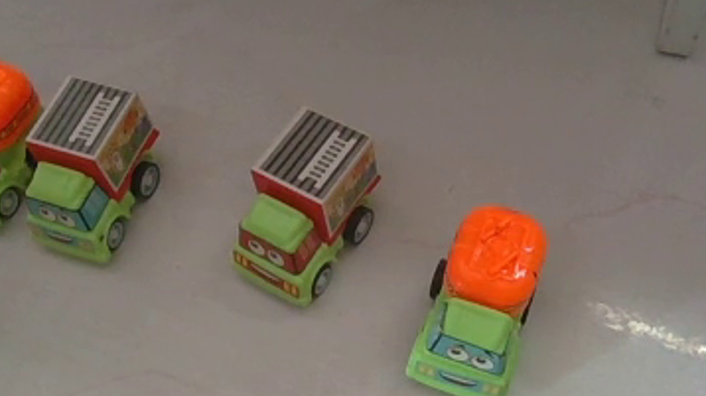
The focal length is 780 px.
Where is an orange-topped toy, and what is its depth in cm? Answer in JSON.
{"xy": [484, 286], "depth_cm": 20.9}
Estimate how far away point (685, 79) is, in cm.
28.1
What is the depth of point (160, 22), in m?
0.314
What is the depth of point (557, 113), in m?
0.277
